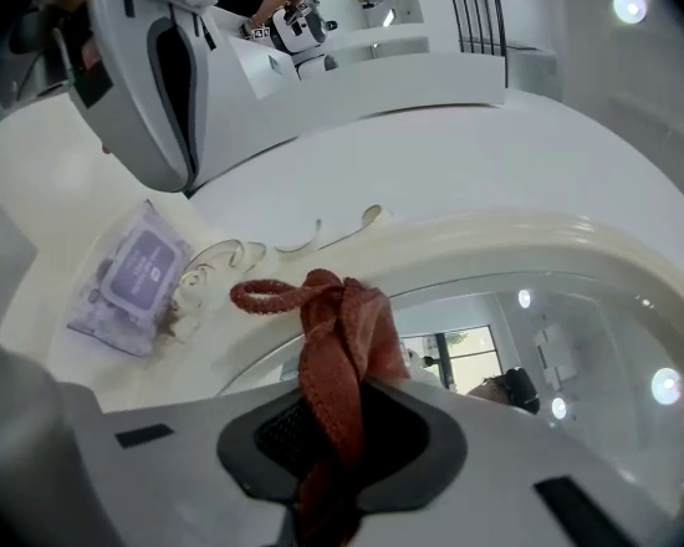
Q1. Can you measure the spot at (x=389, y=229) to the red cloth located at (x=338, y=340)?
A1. approx. 99 mm

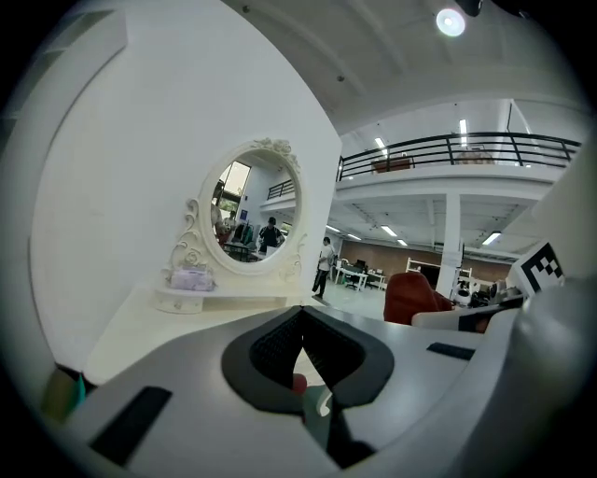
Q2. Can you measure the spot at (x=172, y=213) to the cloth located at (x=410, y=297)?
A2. approx. 697 mm

